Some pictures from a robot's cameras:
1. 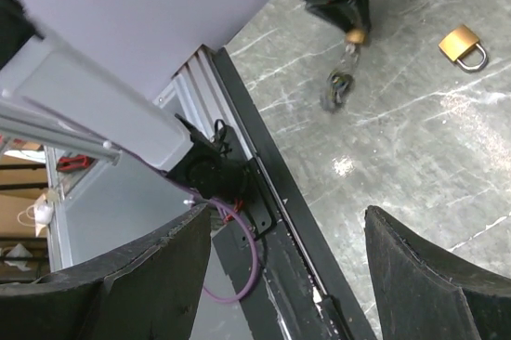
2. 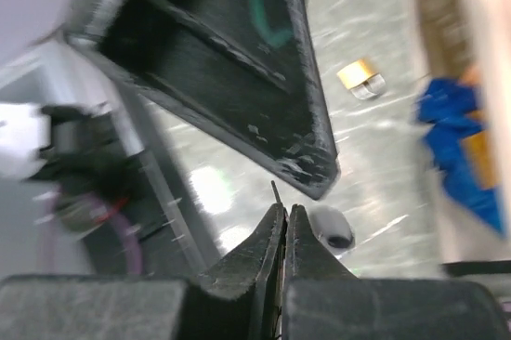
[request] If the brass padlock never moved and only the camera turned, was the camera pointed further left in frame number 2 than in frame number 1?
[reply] No
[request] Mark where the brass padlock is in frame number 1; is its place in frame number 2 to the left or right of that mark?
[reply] Left
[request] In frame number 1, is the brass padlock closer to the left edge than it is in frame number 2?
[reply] No
